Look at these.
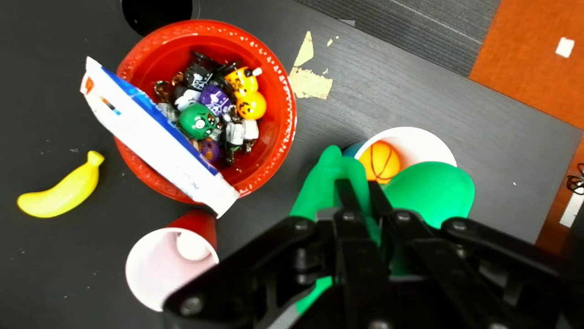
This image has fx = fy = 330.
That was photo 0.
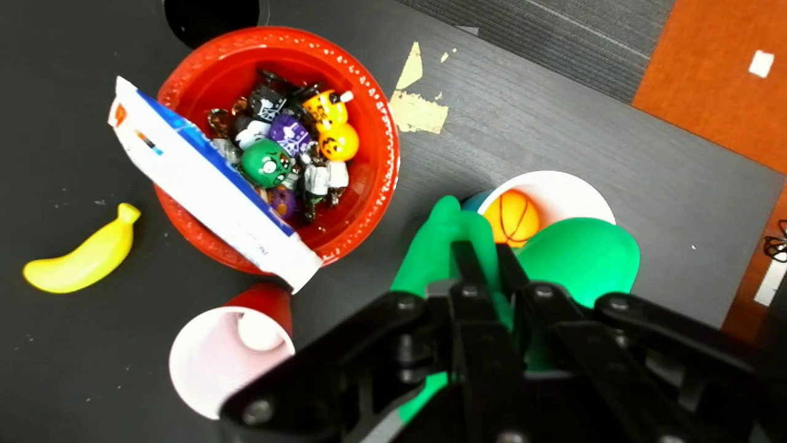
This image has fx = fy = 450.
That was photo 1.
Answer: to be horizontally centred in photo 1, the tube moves right.
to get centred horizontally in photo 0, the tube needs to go right.
